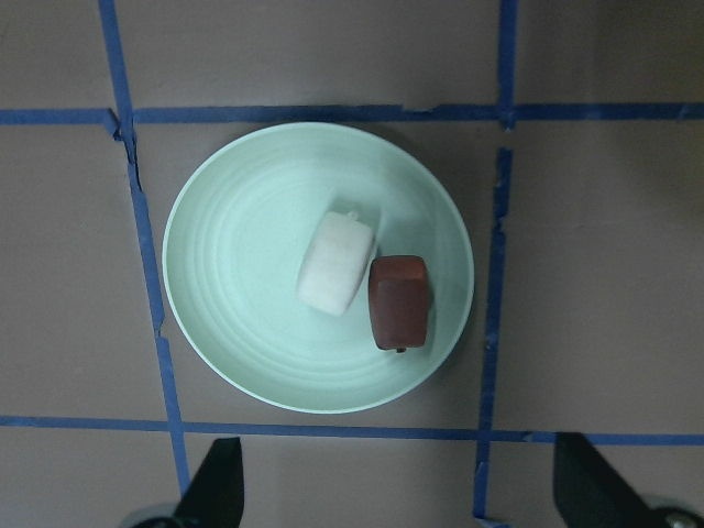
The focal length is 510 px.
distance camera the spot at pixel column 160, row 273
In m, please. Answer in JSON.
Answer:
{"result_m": 0.359}
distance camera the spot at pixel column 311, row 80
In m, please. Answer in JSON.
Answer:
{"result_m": 0.311}
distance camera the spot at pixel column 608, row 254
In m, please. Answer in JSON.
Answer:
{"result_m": 0.337}
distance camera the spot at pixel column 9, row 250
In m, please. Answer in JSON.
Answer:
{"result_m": 0.360}
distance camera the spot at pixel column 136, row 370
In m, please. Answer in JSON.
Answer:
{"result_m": 0.388}
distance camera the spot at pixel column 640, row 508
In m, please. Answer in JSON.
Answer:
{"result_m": 0.111}
